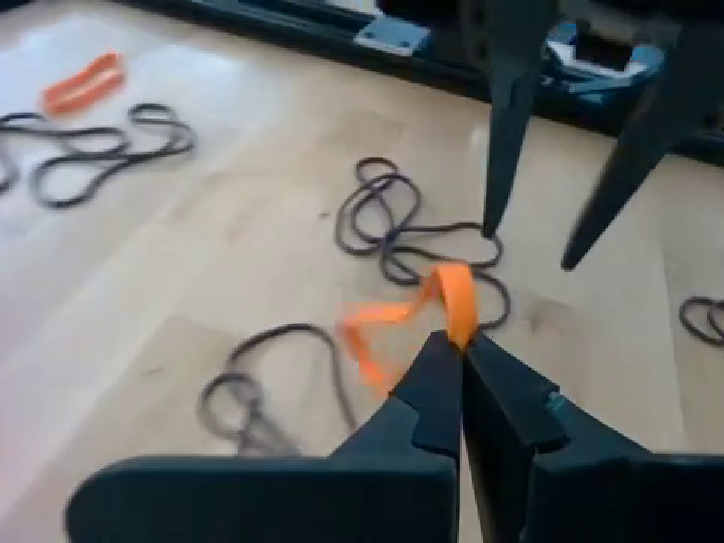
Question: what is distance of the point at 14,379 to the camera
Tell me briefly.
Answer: Estimated at 20.4 cm.

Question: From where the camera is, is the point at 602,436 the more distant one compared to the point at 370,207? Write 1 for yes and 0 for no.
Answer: 0

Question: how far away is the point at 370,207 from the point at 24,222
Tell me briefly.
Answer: Close to 18.0 cm.

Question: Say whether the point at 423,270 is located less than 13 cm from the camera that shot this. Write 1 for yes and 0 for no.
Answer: 0

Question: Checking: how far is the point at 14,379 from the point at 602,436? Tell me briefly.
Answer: I'd say 22.1 cm.

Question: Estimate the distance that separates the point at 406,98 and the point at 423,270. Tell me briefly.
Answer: About 19.3 cm apart.

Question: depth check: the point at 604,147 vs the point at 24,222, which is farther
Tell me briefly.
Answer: Farther: the point at 604,147

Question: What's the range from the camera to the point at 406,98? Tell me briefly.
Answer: 39.5 cm from the camera.

